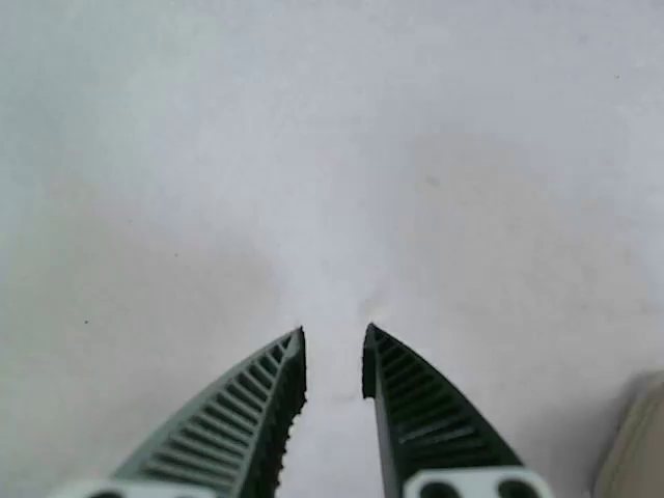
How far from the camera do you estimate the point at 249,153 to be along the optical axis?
7.52 inches

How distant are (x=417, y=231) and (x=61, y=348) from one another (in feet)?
0.47

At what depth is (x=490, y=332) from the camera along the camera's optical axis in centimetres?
19.1

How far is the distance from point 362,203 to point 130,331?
4.01 inches

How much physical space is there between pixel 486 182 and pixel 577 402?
0.10 m

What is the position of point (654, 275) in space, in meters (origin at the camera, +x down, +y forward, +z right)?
(0.014, 0.204, 0.144)

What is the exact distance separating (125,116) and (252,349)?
104 mm

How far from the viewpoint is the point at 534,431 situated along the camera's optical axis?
18.7 centimetres

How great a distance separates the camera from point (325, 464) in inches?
6.91

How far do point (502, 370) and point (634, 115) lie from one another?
0.13 m

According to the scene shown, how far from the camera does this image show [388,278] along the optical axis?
0.622 feet

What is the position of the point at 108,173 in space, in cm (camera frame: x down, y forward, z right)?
(-2.7, 18.3, -8.2)

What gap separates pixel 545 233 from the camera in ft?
0.66

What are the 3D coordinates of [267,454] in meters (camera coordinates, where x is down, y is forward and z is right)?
(0.040, 0.089, -0.010)

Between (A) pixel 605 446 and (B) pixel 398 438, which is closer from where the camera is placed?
(B) pixel 398 438

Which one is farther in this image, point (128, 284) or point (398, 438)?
point (128, 284)

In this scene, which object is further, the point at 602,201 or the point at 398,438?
the point at 602,201

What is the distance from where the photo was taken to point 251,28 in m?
0.20

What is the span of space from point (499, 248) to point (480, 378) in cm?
5.3

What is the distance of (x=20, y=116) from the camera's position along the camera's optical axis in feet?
0.60

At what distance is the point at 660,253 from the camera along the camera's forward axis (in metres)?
0.21
